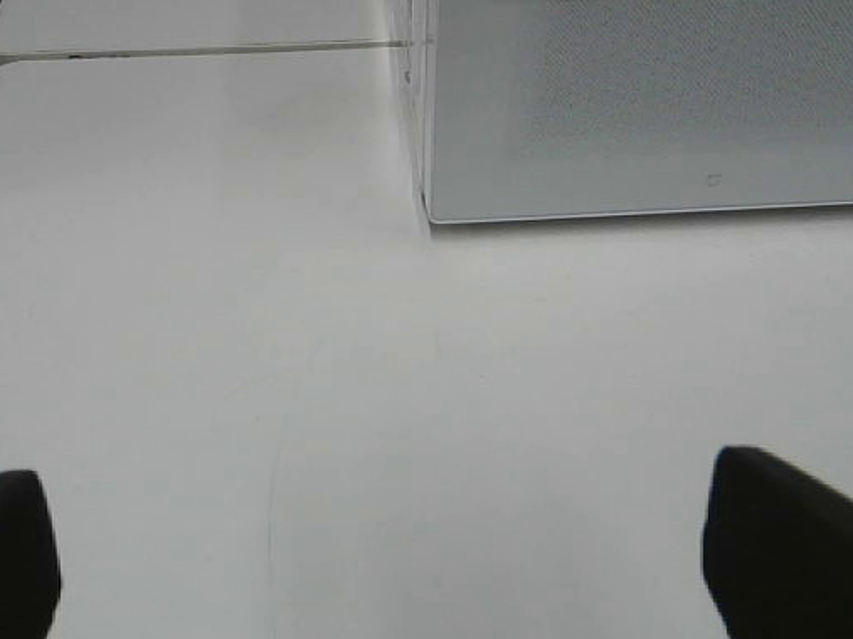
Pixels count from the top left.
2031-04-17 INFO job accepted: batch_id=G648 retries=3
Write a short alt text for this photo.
A grey panel with a finely dotted area stands on a plain pale surface, with dark gripper tips at the lower corners.

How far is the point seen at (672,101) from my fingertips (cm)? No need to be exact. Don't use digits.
Forty-two centimetres.

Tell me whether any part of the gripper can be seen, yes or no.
Yes, parts of the gripper are visible.

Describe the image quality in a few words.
Soft, slightly grainy, muted colours

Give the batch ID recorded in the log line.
G648

